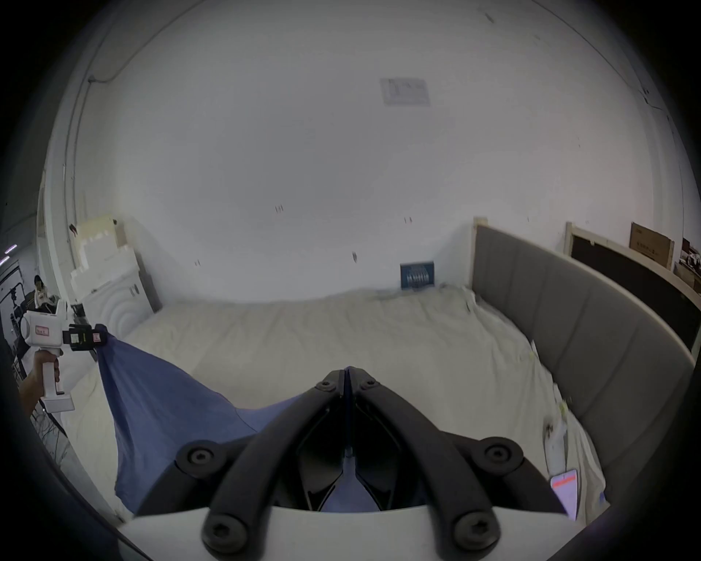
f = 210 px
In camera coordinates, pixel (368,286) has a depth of 105.8 cm.
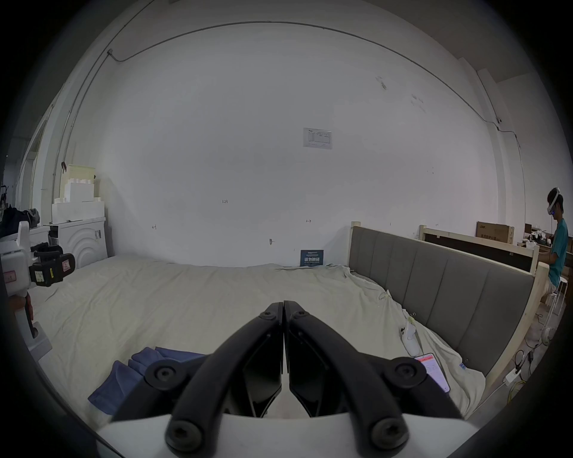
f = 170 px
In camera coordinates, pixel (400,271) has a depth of 61.0 cm.
